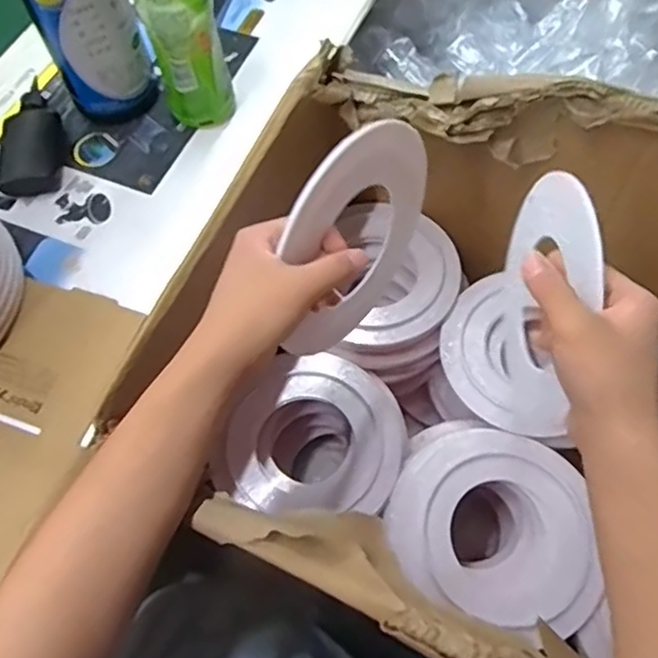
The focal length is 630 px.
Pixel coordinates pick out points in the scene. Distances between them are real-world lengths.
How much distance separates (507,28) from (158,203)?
550 mm

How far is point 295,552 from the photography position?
389 mm

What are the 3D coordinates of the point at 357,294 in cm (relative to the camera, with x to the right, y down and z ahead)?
(2.5, -3.0, 54.5)

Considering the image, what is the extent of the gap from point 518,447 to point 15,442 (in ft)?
1.483

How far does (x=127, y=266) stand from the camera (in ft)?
1.885

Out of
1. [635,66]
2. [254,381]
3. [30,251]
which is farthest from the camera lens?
[635,66]

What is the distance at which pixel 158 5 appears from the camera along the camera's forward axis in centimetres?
50.3

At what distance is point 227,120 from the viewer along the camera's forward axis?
2.044 feet

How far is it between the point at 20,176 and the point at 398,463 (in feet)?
1.502

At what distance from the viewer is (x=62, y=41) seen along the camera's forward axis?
538 mm

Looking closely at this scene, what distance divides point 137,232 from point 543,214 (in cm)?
35.7

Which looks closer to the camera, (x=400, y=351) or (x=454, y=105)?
(x=454, y=105)

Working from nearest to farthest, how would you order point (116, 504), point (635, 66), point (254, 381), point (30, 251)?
point (116, 504)
point (30, 251)
point (254, 381)
point (635, 66)

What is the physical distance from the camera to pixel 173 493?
0.392 m

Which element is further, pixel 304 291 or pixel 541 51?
pixel 541 51

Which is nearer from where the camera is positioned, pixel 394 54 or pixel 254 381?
pixel 254 381

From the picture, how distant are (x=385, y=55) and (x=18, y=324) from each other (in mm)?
519

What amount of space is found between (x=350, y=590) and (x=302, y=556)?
1.39 inches

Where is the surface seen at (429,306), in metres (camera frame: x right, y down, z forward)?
(0.114, -0.026, 0.712)

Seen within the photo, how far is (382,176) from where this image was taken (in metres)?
0.471

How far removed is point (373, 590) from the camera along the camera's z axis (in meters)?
0.381

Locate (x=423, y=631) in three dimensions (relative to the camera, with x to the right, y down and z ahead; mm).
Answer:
(56, 179, 370)

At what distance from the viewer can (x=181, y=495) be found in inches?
15.61
